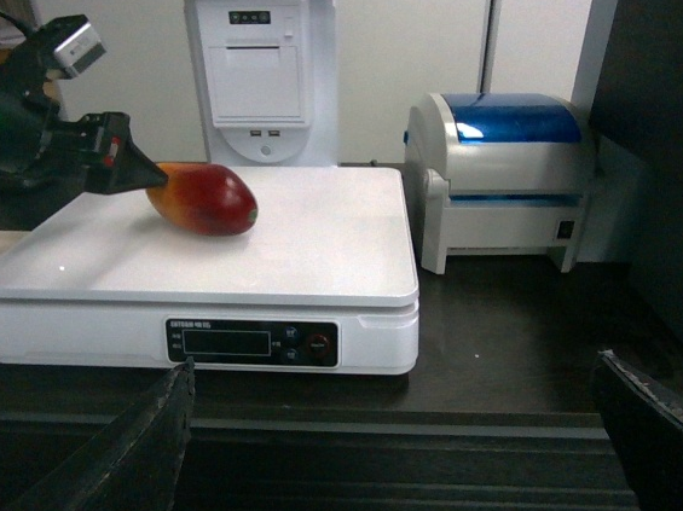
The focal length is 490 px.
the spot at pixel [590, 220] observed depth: 21 inches.
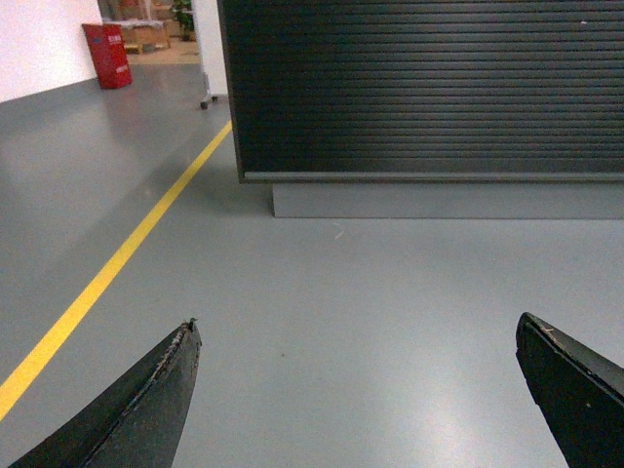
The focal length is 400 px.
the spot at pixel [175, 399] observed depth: 3 inches.
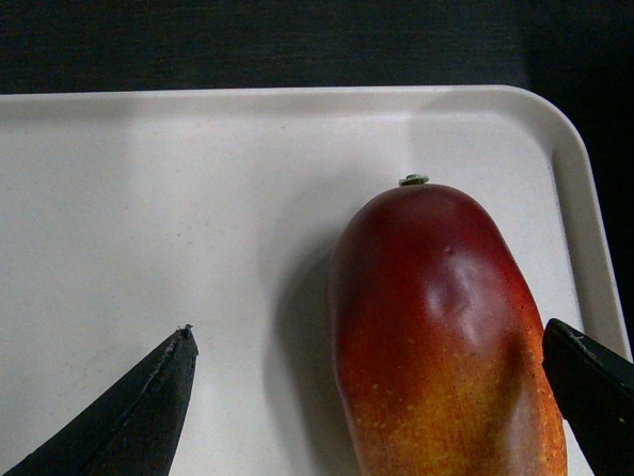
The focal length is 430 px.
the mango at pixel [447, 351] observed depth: 4 inches.
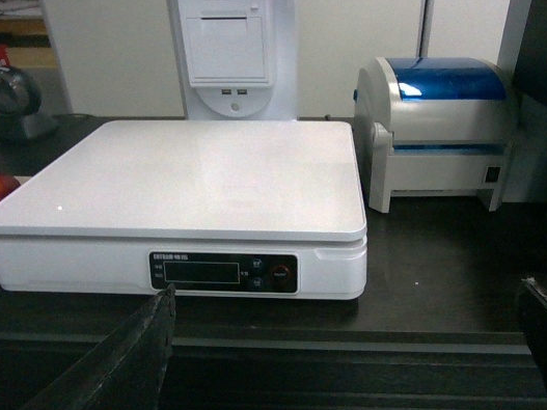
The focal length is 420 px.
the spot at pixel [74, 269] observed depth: 16 inches.
